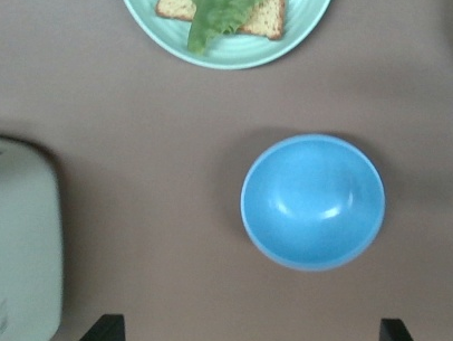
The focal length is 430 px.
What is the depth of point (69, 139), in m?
0.453
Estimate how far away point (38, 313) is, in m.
0.445
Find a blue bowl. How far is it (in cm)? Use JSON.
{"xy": [312, 190], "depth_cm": 44.9}
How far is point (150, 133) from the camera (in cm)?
44.9
